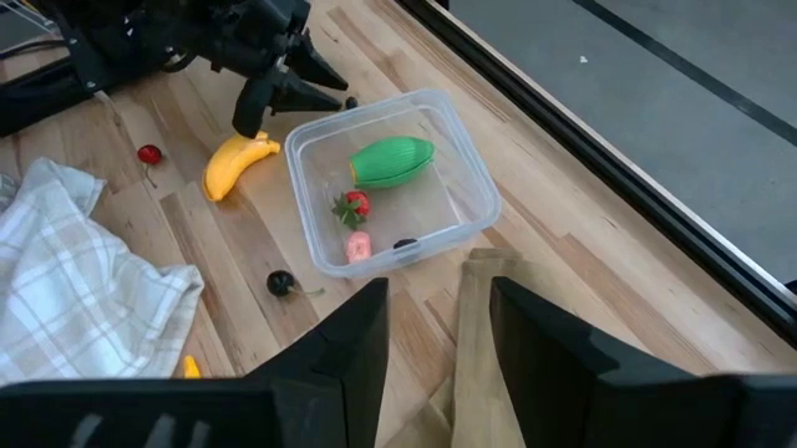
Q1. Between saying the banana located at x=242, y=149 is on the photo's right and saying it is on the photo's left, which is accurate, the first or the second?
A1. the second

Q2. For someone standing in front of the camera and facing it, is the banana to their left or right?
A2. right

